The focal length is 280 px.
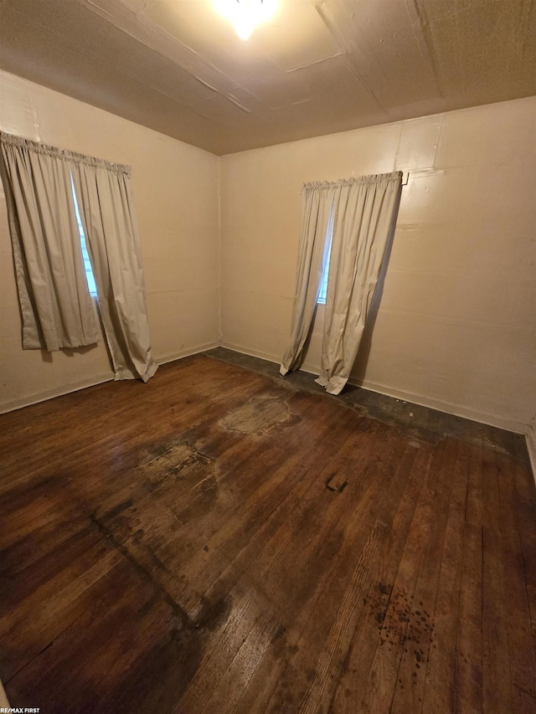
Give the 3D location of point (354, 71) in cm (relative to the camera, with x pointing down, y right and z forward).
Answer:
(-184, 56, 180)

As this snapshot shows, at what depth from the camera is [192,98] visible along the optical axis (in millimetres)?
2188

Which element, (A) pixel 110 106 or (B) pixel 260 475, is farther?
(A) pixel 110 106

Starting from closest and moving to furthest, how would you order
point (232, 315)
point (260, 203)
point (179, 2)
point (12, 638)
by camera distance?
point (12, 638)
point (179, 2)
point (260, 203)
point (232, 315)

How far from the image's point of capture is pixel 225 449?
2080 millimetres

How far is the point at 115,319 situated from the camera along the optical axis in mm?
2908

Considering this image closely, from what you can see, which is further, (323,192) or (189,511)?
(323,192)

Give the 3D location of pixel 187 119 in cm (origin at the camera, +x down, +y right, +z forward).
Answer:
(-219, -75, 257)

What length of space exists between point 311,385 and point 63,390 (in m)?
2.54

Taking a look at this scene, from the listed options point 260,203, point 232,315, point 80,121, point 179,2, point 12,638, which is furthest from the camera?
point 232,315

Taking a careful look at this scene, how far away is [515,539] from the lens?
1487 millimetres

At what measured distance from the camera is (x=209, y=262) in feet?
12.6

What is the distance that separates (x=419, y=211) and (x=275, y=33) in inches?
66.9

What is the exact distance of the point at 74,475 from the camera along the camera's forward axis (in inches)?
70.1

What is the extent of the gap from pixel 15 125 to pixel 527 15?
3.20 m

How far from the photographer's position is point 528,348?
2.27m

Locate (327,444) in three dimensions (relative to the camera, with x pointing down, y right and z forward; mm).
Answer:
(688, 468, 2178)

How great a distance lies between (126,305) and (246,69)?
2125 millimetres

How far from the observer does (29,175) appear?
7.03 feet

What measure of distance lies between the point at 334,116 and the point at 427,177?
0.96 meters

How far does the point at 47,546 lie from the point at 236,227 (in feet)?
11.8

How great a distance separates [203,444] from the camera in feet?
6.96

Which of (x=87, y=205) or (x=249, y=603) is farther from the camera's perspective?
(x=87, y=205)
